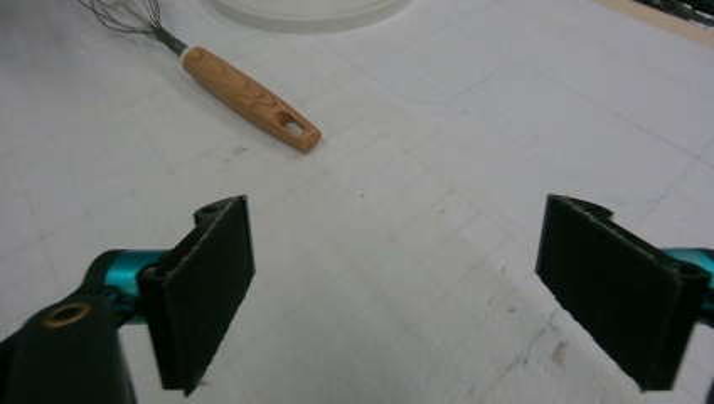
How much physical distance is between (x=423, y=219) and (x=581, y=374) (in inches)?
3.79

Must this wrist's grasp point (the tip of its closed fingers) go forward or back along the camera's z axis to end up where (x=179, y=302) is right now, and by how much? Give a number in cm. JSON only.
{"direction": "back", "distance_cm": 4.5}

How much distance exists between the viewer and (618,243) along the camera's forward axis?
2.98 inches

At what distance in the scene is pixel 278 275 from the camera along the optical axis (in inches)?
7.04

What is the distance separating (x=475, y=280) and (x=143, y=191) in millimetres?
189

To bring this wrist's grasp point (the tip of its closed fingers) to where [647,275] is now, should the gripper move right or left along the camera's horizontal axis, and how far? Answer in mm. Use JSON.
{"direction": "right", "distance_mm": 47}

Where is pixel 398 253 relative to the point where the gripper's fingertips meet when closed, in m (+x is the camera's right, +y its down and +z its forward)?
(0.012, 0.020, 0.072)

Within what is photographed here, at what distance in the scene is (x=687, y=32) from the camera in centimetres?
29.9

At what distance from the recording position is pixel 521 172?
21.4 centimetres

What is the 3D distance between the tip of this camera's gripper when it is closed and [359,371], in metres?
0.08

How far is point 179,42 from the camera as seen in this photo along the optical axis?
0.907 ft

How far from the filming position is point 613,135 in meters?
0.23

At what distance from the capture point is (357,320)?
165mm

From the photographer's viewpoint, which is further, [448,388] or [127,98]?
[127,98]

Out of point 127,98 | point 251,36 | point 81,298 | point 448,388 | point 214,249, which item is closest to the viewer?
point 81,298

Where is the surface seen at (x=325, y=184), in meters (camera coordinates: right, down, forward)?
(-0.018, -0.010, 0.211)

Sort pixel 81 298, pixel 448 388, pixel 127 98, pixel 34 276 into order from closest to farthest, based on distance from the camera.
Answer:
pixel 81 298
pixel 448 388
pixel 34 276
pixel 127 98

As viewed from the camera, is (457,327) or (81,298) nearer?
(81,298)

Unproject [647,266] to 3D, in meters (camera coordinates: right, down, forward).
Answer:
(0.055, 0.012, 0.069)

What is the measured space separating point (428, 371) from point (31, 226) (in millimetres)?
219

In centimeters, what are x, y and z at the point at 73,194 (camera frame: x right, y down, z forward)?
(-16.4, -0.4, 21.0)

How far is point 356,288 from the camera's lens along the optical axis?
0.571ft

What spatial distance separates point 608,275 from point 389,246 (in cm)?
11.5

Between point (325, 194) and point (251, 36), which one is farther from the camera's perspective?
point (251, 36)

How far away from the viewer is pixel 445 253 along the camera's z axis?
184 millimetres

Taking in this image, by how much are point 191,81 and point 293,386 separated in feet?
0.74

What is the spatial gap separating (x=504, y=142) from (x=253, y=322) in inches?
7.03
